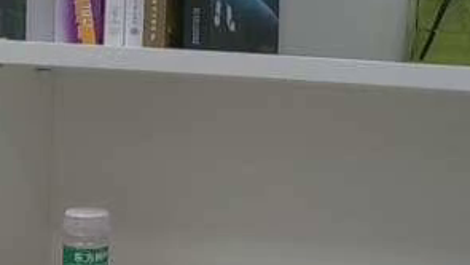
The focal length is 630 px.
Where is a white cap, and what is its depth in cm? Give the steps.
Location: (83, 221)
Edges: (64, 222), (109, 222)
Span in the image = 109 - 64 = 45 px
Real span ≈ 3.7 cm
Distance = focal length × real span / span in the image = 630 × 3.7 / 45 = 51.8 cm
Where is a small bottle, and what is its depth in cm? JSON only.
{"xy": [458, 18], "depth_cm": 62.7}
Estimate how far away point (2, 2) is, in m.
0.532
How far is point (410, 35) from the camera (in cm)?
64.7
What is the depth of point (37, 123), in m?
0.670
